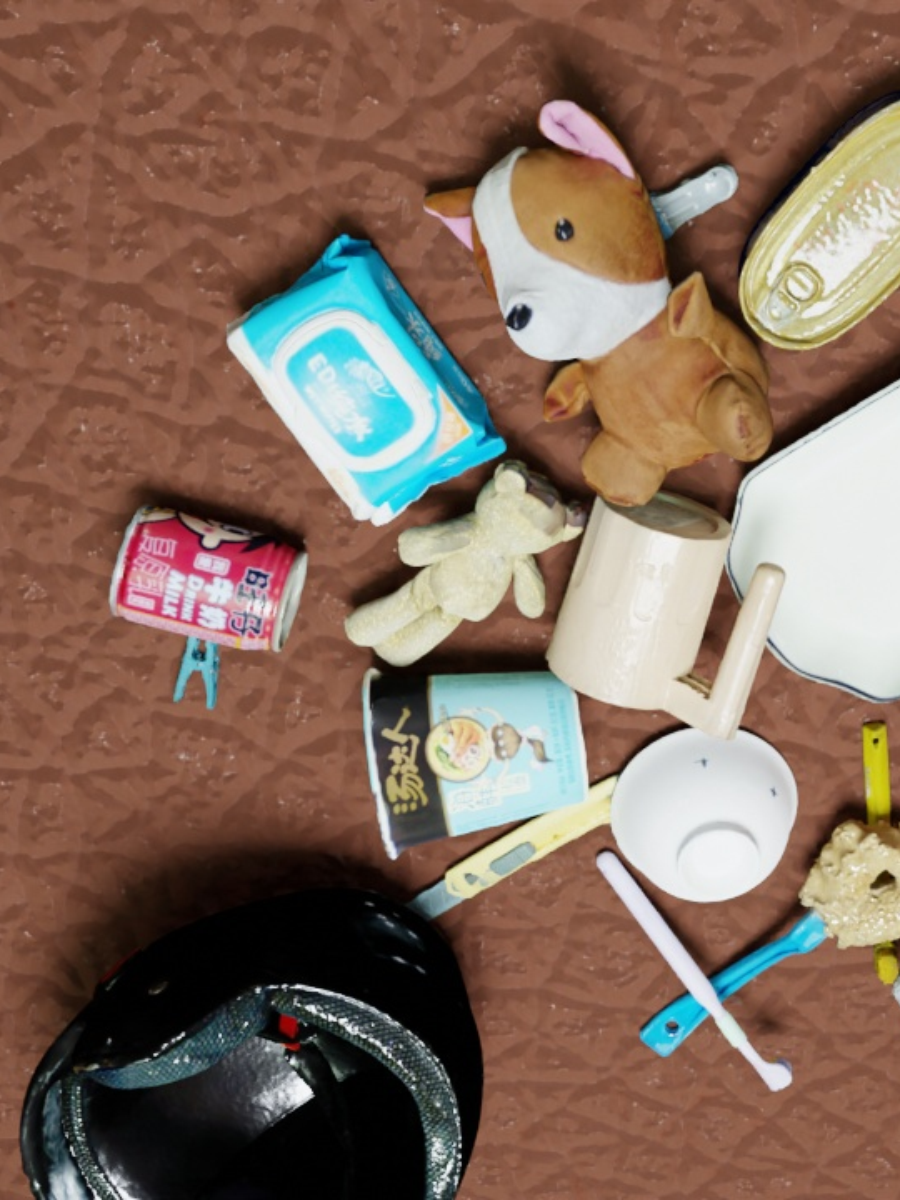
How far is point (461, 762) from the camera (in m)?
0.839
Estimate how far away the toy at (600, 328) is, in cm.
78.2
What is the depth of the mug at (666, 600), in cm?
85.2
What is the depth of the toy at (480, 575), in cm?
87.0
